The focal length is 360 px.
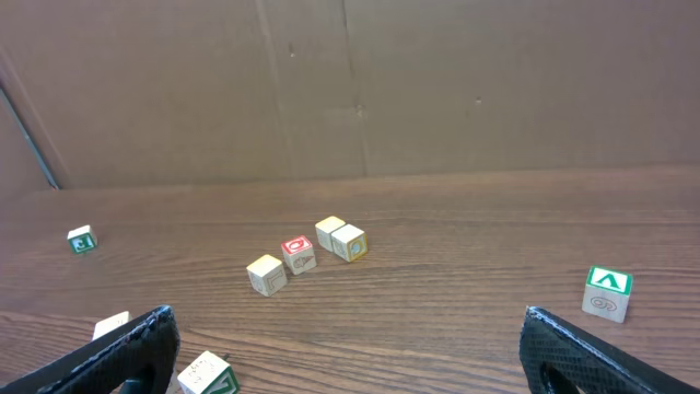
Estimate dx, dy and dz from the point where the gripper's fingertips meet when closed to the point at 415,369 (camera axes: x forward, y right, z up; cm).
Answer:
(19.4, 5.6, -10.7)

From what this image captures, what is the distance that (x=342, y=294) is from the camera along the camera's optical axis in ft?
1.249

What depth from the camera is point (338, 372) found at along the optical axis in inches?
11.70

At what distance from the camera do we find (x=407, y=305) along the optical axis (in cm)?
35.3

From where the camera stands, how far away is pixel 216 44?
0.617 meters

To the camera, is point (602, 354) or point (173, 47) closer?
point (602, 354)

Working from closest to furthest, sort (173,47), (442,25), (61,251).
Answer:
(442,25), (61,251), (173,47)

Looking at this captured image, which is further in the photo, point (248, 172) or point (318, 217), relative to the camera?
point (248, 172)

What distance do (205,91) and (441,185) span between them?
1.520 feet

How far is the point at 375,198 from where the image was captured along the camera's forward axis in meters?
0.571

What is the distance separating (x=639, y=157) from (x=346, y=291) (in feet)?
1.596

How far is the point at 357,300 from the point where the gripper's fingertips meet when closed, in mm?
286

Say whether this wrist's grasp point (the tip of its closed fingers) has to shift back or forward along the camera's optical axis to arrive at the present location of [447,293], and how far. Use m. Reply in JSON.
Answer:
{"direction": "forward", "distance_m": 0.264}

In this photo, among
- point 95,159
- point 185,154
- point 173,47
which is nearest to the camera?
point 173,47

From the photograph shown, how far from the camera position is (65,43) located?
2.277 feet

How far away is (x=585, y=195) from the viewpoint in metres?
0.484

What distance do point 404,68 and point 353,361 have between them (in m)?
0.432

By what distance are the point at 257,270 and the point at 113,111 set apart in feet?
1.912

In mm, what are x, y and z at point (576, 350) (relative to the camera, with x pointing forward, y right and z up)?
(72, 47, -32)

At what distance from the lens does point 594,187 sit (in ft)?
1.636

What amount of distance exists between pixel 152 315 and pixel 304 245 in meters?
0.340

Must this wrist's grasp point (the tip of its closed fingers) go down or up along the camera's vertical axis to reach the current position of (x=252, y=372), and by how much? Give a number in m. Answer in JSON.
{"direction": "down", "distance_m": 0.120}

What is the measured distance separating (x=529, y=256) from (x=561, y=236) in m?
0.057

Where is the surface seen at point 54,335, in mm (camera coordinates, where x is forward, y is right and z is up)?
(390, -325, -155)

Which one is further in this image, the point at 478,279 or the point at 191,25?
the point at 191,25

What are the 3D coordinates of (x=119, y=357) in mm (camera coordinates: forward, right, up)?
(72, -46, -33)

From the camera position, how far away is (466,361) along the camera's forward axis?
0.288 meters
